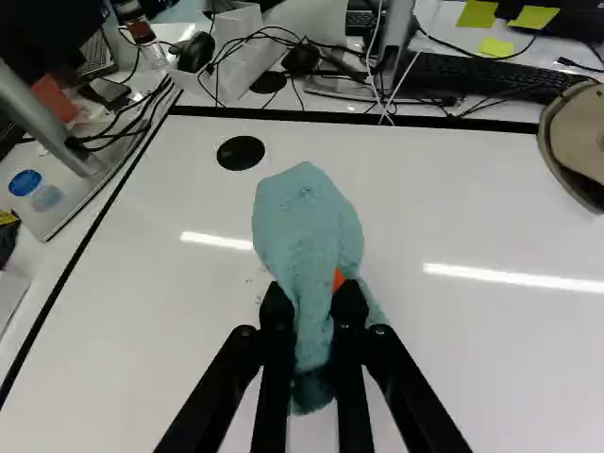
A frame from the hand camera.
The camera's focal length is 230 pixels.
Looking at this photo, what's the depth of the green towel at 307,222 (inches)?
roughly 5.1 in

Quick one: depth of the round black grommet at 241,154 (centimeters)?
roughly 39.8 cm

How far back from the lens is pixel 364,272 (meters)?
roughly 0.295 m

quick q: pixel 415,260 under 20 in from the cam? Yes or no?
yes

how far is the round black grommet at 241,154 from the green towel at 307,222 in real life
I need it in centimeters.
roughly 32.4 cm

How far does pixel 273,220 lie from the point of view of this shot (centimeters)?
roughly 13.7 cm

